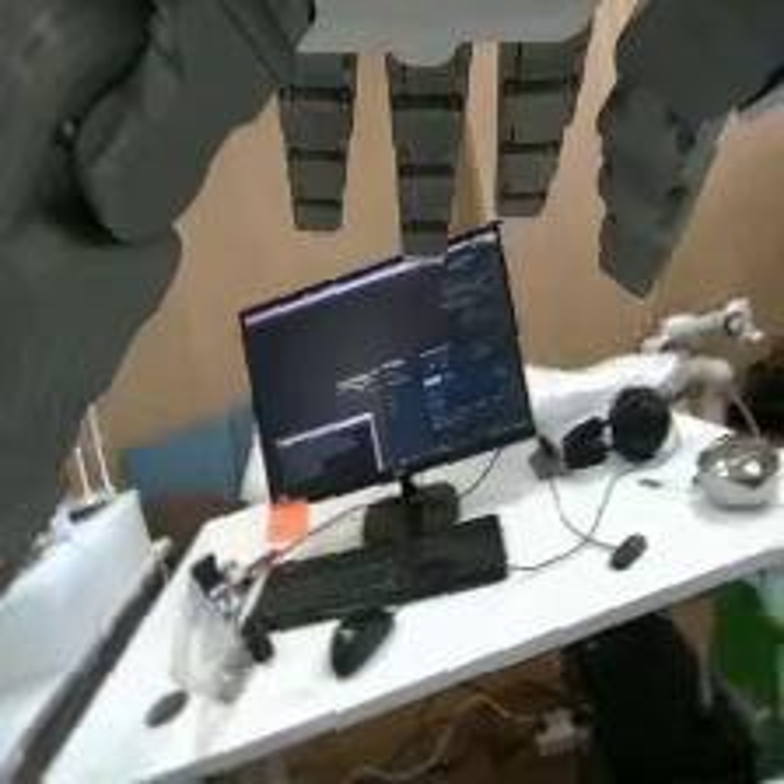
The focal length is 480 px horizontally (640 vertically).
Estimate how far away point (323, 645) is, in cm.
70.7
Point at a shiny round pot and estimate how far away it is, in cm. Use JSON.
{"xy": [736, 470], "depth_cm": 71.3}
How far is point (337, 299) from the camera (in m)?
0.952
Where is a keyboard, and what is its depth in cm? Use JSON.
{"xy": [470, 554], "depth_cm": 77.7}
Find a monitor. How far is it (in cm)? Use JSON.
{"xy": [397, 369], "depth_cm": 94.6}
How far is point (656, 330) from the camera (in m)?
2.519
